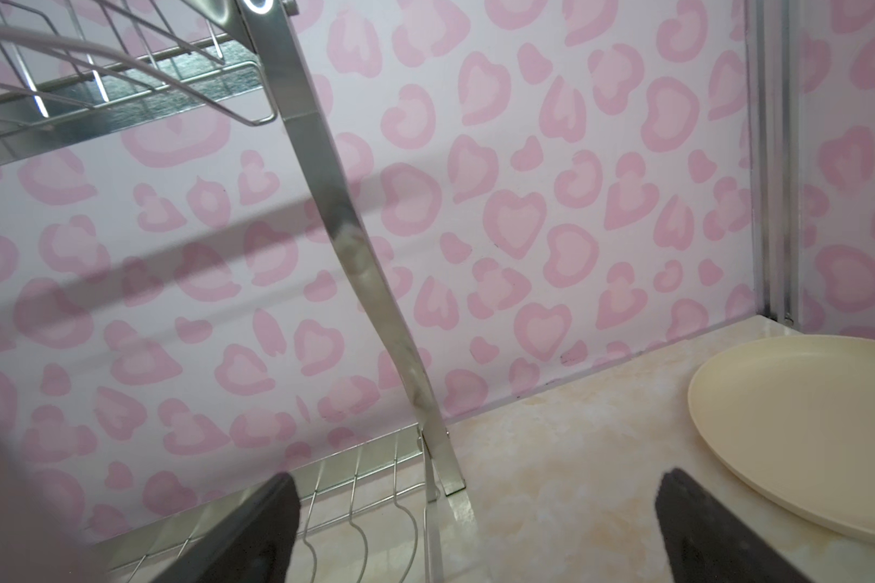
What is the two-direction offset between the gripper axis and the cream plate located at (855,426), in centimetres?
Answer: The gripper should go 29.9 centimetres right and 13.1 centimetres down.
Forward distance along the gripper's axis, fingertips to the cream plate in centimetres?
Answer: Roughly 14.1 centimetres.
